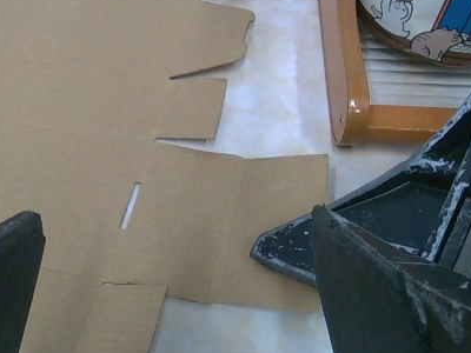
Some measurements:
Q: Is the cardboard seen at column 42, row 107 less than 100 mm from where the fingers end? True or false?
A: False.
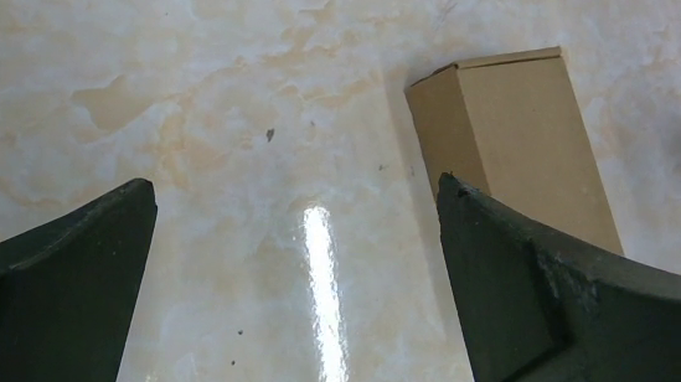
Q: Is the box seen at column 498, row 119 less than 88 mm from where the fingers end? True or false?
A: False.
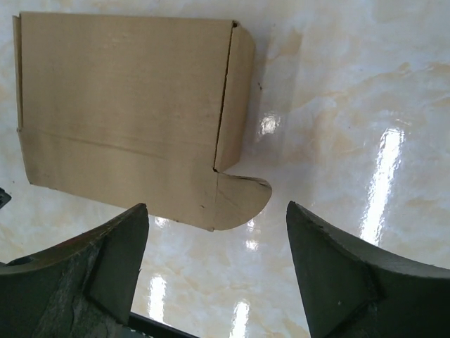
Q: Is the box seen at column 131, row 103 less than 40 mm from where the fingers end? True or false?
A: False.
